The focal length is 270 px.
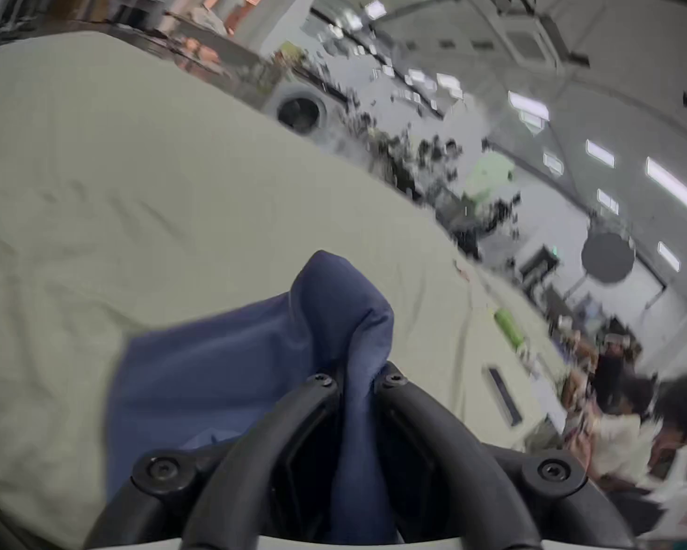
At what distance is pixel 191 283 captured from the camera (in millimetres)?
241

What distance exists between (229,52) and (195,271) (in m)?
2.064

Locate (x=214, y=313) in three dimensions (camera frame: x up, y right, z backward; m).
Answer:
(-0.039, -0.125, -0.239)

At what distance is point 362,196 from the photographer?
83.3cm

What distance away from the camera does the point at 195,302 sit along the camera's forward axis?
232 millimetres

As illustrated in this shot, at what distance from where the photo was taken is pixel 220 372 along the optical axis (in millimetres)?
188

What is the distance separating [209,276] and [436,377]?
1.143 feet

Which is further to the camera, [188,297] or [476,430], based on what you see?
[476,430]

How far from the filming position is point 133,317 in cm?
17.7

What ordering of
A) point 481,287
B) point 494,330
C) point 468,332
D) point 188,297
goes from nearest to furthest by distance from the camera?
point 188,297
point 468,332
point 494,330
point 481,287

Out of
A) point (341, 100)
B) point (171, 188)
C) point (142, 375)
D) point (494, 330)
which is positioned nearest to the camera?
point (142, 375)

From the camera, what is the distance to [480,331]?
0.632m

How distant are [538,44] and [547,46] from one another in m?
0.151

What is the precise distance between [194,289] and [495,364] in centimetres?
62.3

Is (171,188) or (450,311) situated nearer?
(171,188)

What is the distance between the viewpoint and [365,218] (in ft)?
2.304

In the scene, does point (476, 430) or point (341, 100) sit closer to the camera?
point (476, 430)

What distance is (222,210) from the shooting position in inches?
13.70

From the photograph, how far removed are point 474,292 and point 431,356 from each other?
0.554 metres

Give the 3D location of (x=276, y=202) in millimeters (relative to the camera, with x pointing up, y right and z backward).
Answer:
(130, -123, -461)

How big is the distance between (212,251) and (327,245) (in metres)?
0.224

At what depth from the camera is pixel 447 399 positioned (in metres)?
0.358

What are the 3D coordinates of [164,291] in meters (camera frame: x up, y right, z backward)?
(-0.019, -0.167, -0.214)
